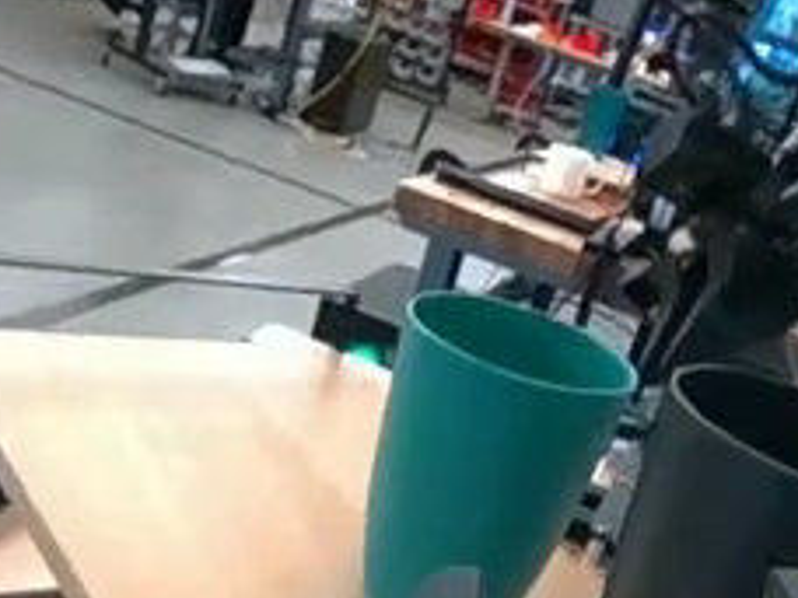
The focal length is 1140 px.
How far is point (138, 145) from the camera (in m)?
4.861
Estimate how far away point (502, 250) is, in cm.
182.1
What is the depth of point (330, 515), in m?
0.434
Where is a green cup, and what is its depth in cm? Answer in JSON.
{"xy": [512, 389], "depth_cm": 33.4}
